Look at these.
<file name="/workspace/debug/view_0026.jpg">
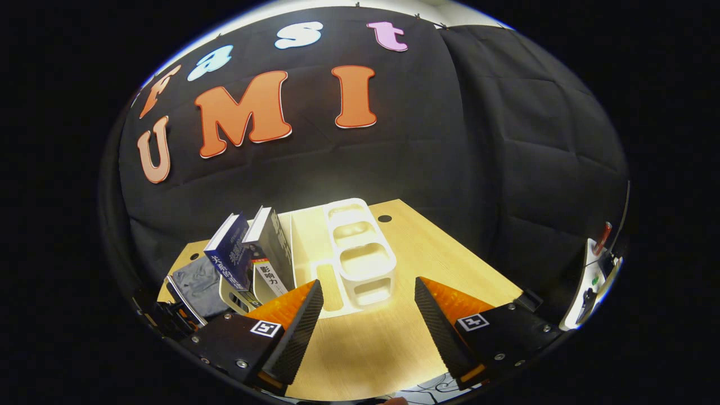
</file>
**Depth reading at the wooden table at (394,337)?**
0.245 meters.

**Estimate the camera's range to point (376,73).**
0.520 meters.

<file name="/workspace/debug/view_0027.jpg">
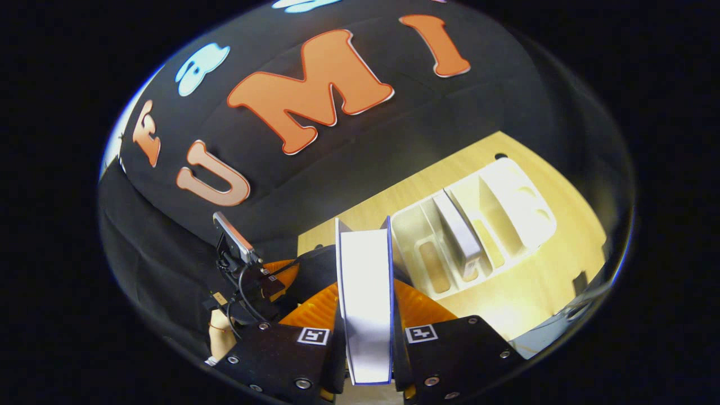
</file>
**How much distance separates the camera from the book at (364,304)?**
0.099 meters.

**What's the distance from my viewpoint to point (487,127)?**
0.544 meters.

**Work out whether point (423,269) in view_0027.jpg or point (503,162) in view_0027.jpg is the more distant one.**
Point (423,269) in view_0027.jpg.

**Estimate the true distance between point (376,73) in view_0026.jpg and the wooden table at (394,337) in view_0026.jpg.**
0.908 meters.

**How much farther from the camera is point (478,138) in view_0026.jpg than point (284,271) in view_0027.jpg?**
0.338 meters.

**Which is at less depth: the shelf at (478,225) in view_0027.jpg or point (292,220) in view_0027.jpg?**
The shelf at (478,225) in view_0027.jpg.

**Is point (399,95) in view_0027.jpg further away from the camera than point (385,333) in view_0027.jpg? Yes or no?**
Yes.

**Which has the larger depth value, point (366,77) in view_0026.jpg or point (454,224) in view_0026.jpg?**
Point (454,224) in view_0026.jpg.

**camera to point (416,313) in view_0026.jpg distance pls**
0.292 meters.

